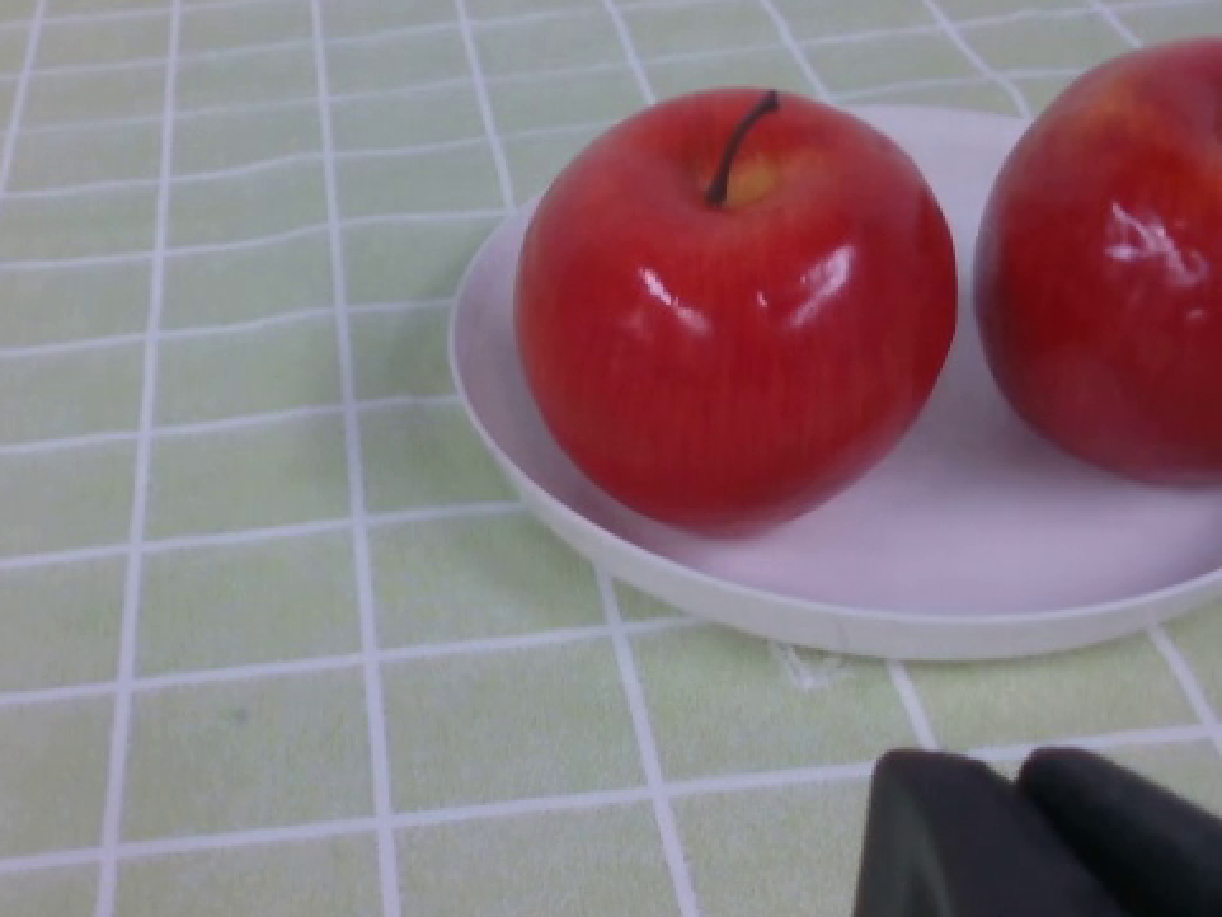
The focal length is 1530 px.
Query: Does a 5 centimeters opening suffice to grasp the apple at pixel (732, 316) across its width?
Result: No.
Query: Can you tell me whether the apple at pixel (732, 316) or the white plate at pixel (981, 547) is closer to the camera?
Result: apple
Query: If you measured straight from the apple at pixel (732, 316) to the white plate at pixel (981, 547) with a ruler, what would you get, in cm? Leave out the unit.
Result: 8.0
